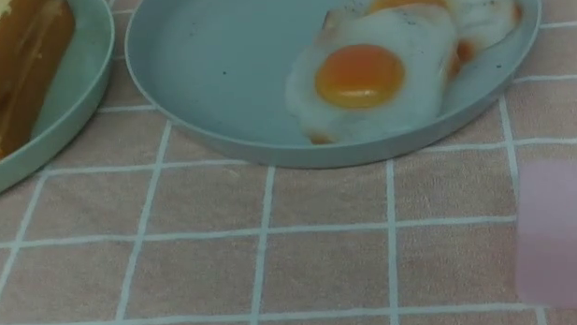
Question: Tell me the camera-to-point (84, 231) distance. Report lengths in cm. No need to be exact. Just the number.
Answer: 37

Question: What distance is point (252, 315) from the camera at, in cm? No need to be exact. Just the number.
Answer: 33

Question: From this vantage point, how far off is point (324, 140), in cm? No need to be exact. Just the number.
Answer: 39

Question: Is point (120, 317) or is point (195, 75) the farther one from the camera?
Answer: point (195, 75)

